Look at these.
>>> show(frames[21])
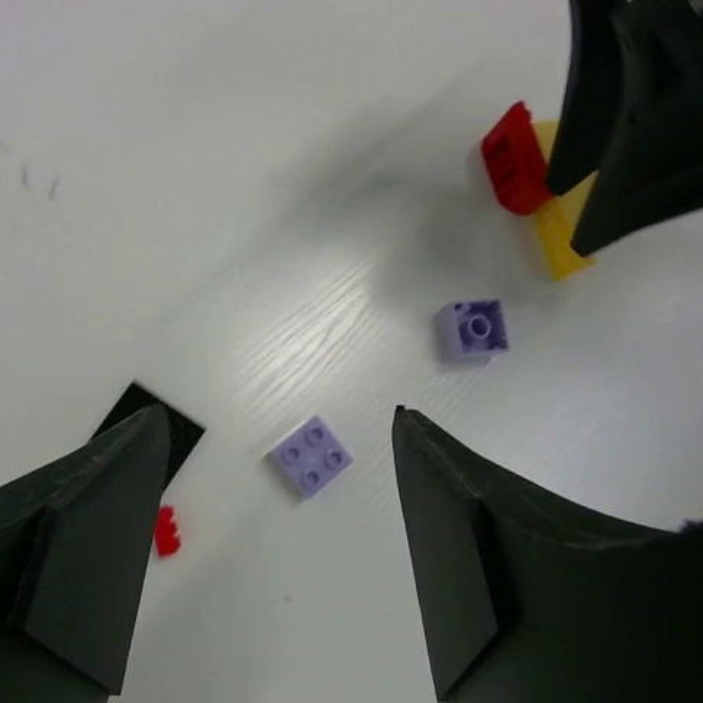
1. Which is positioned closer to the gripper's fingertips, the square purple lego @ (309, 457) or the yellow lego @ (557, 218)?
The square purple lego.
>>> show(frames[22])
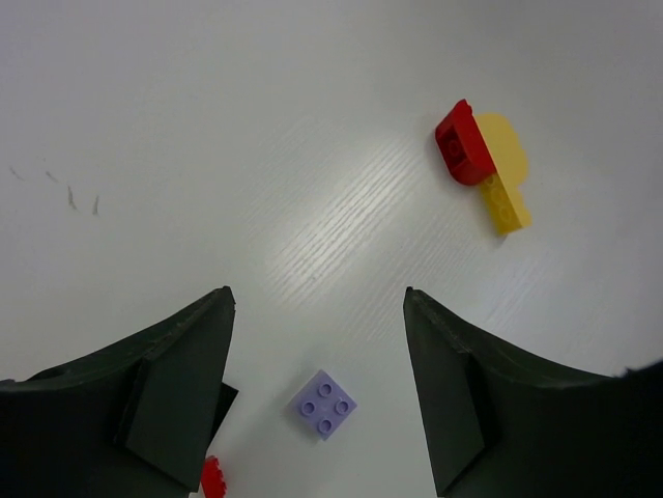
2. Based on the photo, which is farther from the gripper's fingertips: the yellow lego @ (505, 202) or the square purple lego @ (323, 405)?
The yellow lego.
